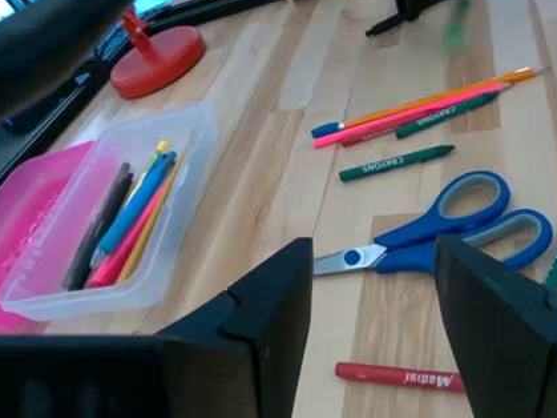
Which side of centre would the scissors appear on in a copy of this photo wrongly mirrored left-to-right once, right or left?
left
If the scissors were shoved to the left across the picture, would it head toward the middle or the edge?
the middle
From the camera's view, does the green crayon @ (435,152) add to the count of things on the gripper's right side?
yes
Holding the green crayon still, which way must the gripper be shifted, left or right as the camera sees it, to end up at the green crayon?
right
